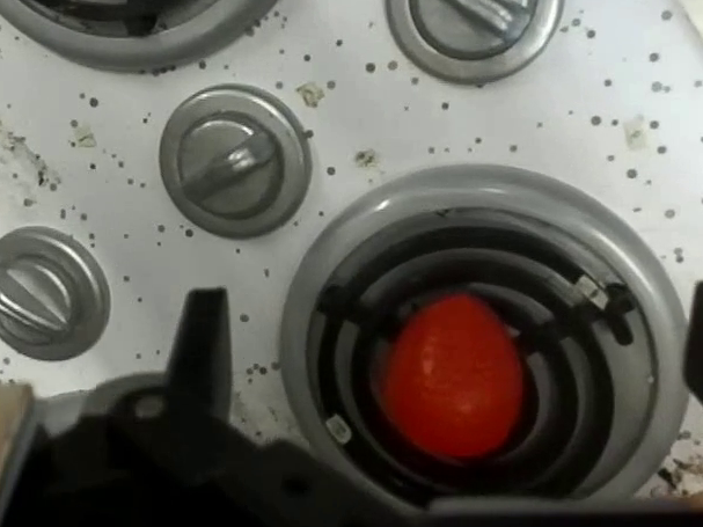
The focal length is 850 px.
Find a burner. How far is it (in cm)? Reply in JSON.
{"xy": [481, 185], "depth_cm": 27.3}
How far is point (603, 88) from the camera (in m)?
0.264
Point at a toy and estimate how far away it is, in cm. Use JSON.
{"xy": [454, 378], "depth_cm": 26.1}
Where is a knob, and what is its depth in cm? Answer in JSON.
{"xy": [235, 161], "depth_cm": 28.3}
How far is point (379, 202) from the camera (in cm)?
28.4
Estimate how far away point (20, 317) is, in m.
0.326
